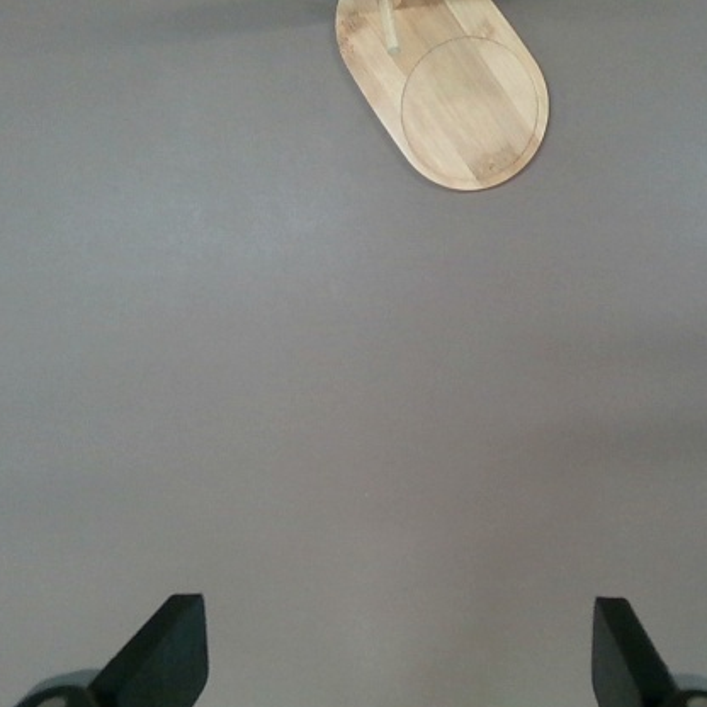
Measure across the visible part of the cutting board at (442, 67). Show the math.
True size: about 13.6 cm
Edge pixels: (376, 112), (509, 23)
Size in pixels = sqrt((509 - 376)^2 + (112 - 23)^2) = 160 px
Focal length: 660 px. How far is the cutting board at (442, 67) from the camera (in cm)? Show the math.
Distance = focal length * true size / size in pixels = 660 * 13.6 / 160 = 56.1 cm
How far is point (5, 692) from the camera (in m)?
0.70
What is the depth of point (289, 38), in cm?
57.6
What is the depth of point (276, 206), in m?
0.60
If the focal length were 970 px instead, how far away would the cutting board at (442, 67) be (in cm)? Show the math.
Distance = focal length * true size / size in pixels = 970 * 13.6 / 160 = 82.5 cm
